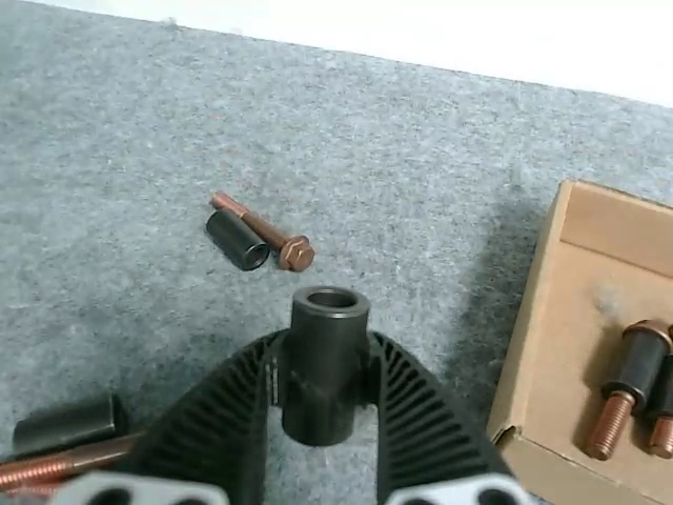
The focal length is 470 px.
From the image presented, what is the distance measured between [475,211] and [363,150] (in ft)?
0.290

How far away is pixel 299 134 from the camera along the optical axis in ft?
1.089

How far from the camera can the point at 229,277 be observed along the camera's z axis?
0.786 feet

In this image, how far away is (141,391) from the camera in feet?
0.638

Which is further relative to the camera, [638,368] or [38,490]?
[638,368]

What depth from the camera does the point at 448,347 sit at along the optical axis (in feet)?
0.726

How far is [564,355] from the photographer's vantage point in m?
0.222

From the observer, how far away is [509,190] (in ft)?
1.015

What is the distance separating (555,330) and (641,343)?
0.117 ft

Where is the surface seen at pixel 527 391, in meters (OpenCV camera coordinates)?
(0.061, 0.048, 0.163)

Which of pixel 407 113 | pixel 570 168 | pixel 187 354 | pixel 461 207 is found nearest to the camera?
pixel 187 354

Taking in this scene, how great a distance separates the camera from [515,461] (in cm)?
16.6

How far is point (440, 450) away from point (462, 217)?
21.7 centimetres

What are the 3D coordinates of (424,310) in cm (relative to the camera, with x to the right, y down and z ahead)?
(3.8, 2.9, 23.5)

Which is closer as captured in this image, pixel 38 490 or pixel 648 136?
pixel 38 490

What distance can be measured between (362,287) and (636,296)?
145 millimetres

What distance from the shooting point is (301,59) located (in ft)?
1.337

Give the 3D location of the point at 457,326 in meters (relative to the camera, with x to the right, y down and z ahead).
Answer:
(0.053, 0.036, 0.231)

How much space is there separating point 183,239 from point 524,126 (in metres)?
0.265

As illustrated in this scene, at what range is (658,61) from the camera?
0.388m

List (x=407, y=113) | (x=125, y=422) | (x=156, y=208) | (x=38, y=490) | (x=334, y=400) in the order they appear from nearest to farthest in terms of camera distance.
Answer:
(x=334, y=400) < (x=38, y=490) < (x=125, y=422) < (x=156, y=208) < (x=407, y=113)

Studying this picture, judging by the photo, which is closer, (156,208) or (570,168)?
(156,208)

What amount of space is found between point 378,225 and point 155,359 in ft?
0.451
